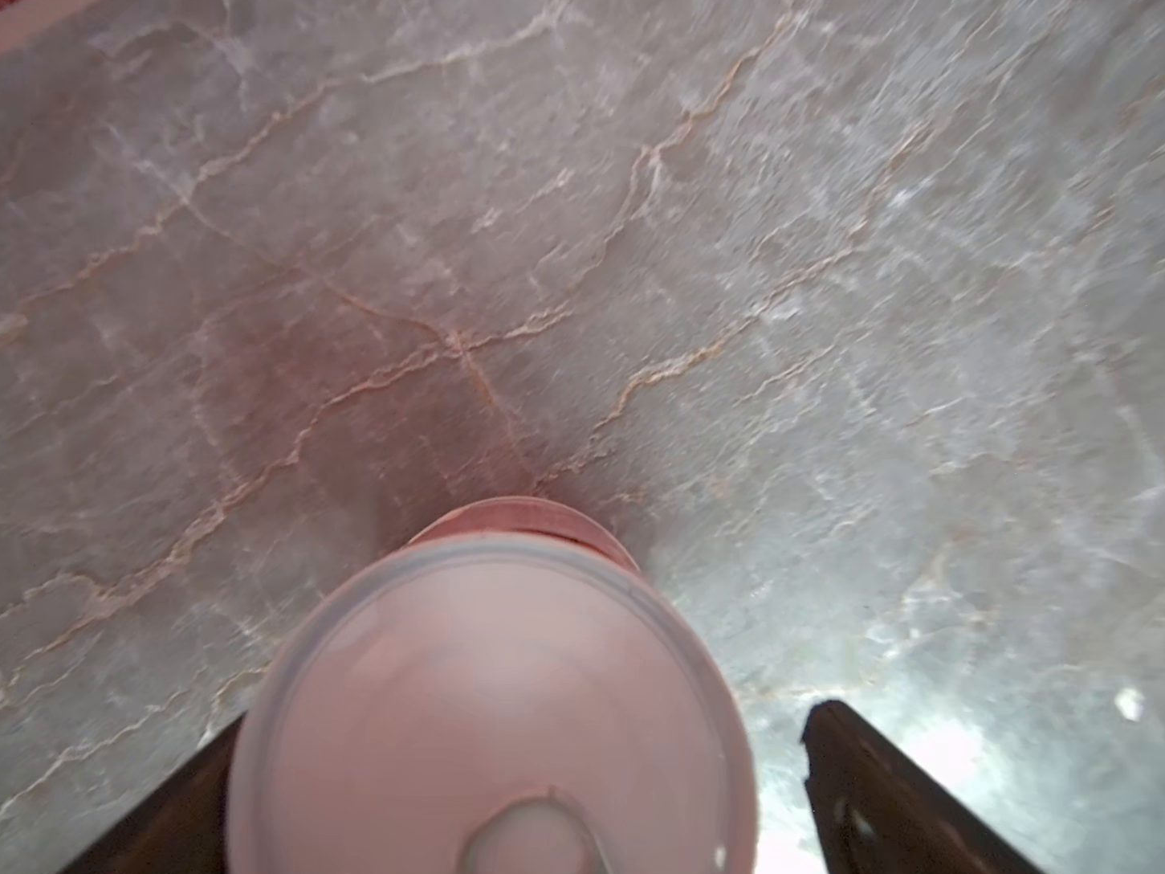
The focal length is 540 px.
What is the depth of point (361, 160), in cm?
14.3
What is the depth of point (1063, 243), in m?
0.14
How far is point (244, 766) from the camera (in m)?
0.08
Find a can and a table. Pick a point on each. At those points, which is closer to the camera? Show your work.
Can: at (489, 724), depth ≈ 7.8 cm
Table: at (947, 749), depth ≈ 13.7 cm
Comparison: 7.8 < 13.7
Closer: can
